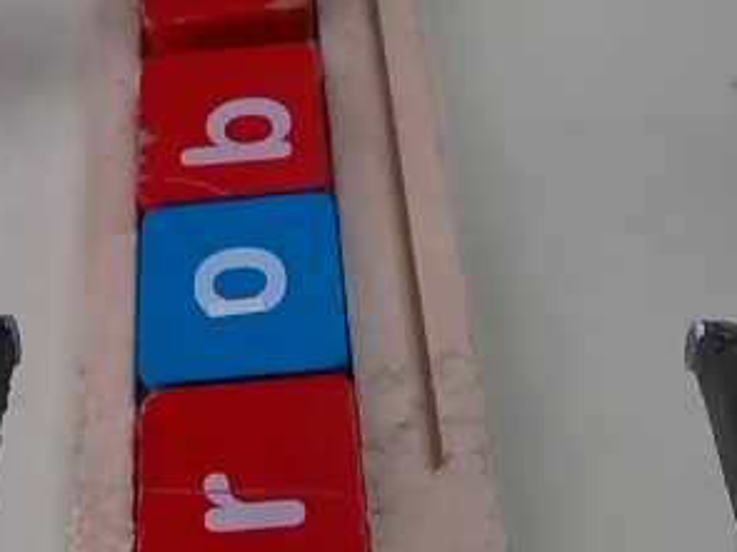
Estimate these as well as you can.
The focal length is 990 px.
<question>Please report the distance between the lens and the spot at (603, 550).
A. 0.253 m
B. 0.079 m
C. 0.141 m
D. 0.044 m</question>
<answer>C. 0.141 m</answer>
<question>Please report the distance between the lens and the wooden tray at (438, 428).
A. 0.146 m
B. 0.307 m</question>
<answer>A. 0.146 m</answer>
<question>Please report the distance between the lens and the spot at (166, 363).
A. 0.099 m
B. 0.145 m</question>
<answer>B. 0.145 m</answer>
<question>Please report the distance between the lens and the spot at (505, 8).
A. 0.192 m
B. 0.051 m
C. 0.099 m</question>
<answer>A. 0.192 m</answer>
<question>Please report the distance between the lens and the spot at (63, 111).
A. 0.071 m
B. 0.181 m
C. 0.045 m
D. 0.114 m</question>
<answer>B. 0.181 m</answer>
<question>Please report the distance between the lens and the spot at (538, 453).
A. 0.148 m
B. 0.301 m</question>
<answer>A. 0.148 m</answer>
